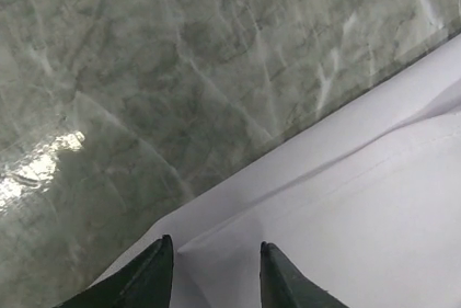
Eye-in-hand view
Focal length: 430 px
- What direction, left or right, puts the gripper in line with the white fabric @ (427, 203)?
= right
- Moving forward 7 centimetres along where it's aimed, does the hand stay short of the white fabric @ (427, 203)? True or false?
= False
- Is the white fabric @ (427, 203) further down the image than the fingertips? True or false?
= False
